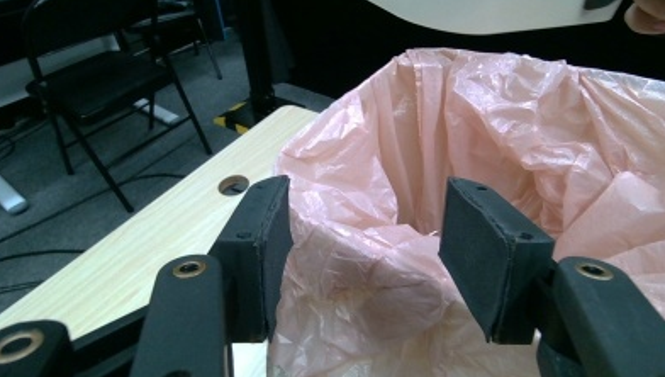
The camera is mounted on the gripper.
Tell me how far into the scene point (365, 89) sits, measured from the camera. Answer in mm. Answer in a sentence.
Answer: The depth is 204 mm.
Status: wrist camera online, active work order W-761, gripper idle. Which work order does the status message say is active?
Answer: The active work order is W-761.
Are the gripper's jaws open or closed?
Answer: Open
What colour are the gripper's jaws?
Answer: Black
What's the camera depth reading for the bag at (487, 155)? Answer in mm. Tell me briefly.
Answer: Roughly 229 mm.
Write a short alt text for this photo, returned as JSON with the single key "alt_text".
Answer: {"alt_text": "Two gripper jaws in front of a plastic-lined container on a table, with a folding chair in the background."}
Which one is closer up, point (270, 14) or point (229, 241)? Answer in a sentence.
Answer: Point (229, 241) is closest.
